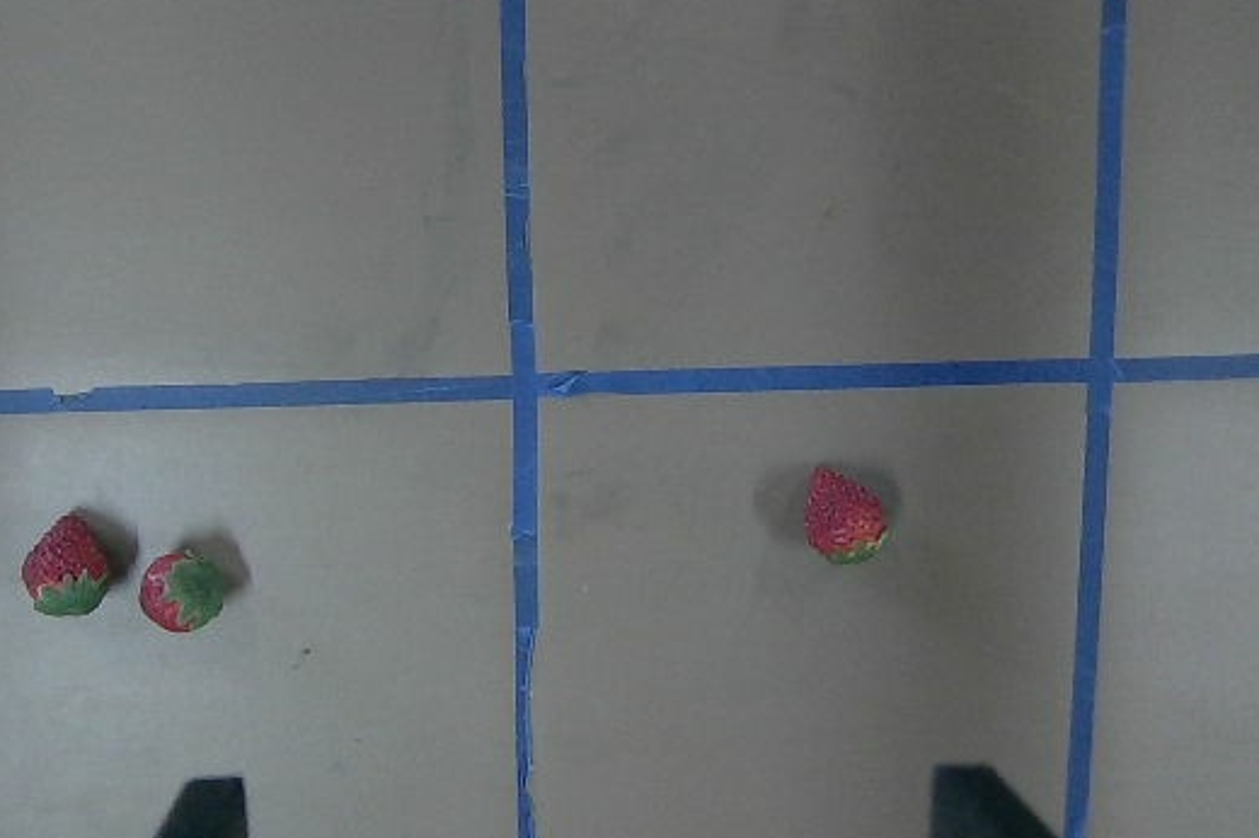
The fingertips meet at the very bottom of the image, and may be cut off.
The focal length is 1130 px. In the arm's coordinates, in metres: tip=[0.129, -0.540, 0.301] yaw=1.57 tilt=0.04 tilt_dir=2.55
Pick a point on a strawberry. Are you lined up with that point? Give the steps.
Strawberry: at (846, 517)
Where the gripper would land: (517, 484)
Error right in the picture ≈ 0.126 m
Error up in the picture ≈ -0.012 m
Picture right, in the arm's axes = (cos(yaw), sin(yaw)) = (cos(1.57), sin(1.57)) = (0.001, 1.000)
Picture up, in the arm's axes = (-sin(yaw), cos(yaw)) = (-1.000, 0.001)
Move = error right * picture right + error up * picture up = 0.126 * (0.001, 1.000) + (-0.012) * (-1.000, 0.001) = (0.012, 0.126) m
New position = tip + move = (0.129, -0.540) + (0.012, 0.126) = (0.141, -0.414) m
Length of the move = sqrt(0.012^2 + 0.126^2) = 0.127 m
Lined up (within 0.02 m)? 0.127 >= 0.02, so no
